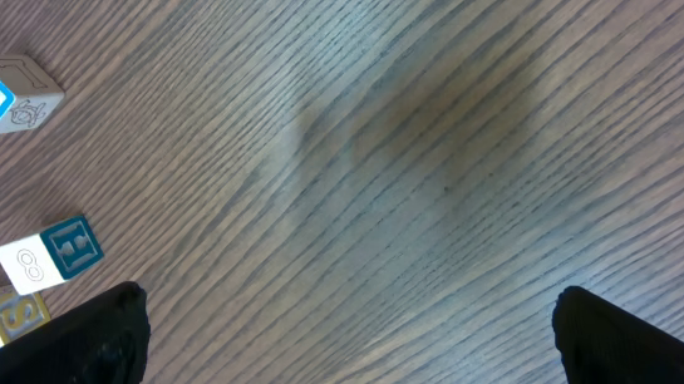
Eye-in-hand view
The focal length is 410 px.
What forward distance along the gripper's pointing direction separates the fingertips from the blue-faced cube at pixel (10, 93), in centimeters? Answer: 12.5
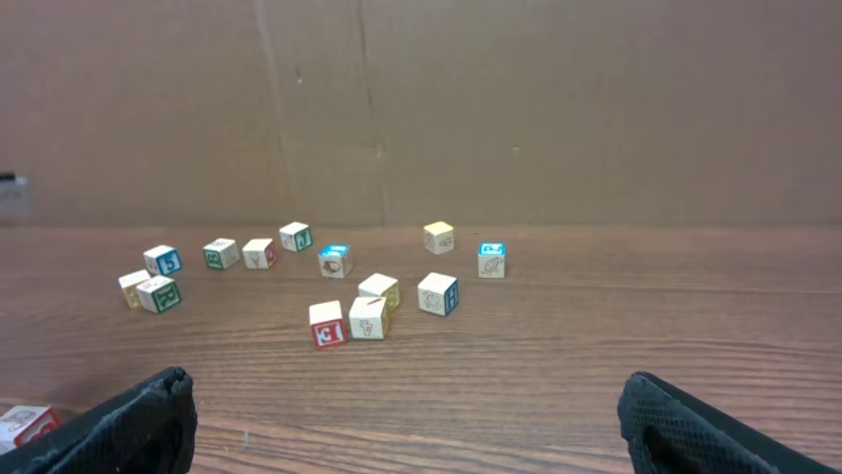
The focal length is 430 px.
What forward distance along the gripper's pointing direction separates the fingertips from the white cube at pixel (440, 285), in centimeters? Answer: 30.1
